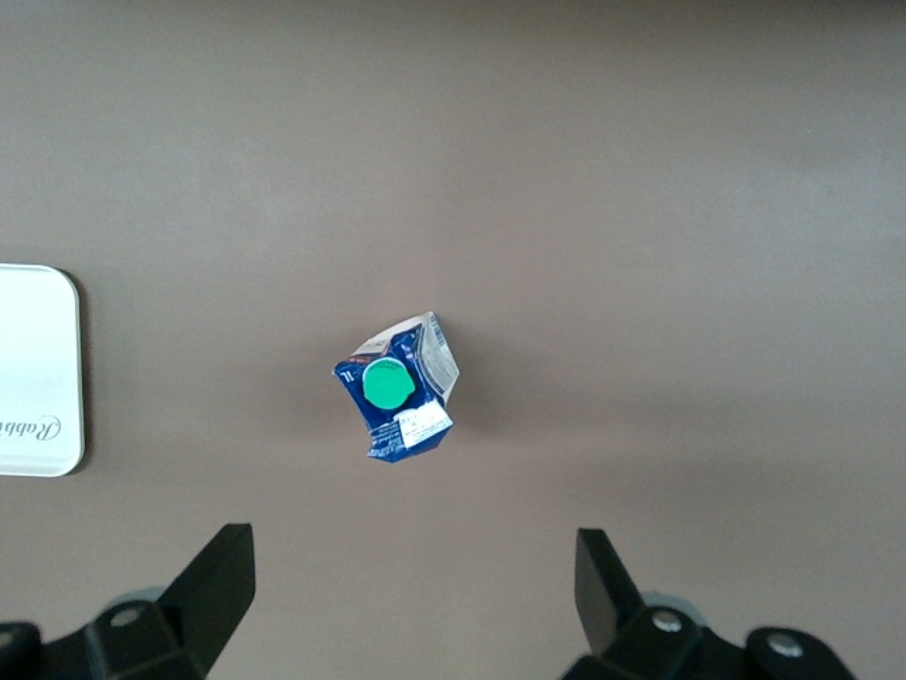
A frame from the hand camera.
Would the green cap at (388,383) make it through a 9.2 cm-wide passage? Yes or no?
yes
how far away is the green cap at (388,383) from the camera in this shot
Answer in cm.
approximately 38.9 cm
